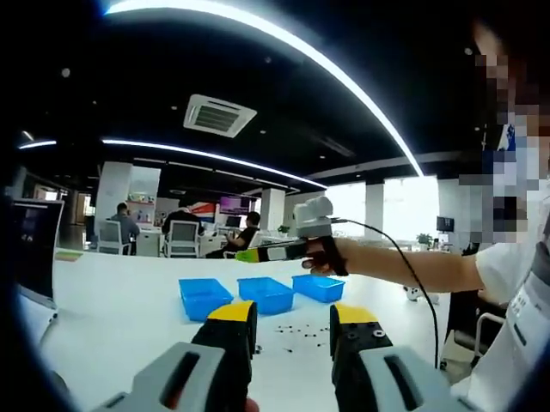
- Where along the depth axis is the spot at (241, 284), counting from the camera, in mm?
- I'd estimate 514 mm.
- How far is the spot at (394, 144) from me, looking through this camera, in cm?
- It's roughly 280.8 cm from the lens.
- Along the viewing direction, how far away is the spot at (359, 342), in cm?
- I'd estimate 6.1 cm.
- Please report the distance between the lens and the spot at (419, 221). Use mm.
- The depth is 3428 mm.
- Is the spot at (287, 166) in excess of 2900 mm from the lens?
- Yes.
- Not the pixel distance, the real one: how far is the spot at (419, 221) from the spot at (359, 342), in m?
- I'd say 4.506 m.
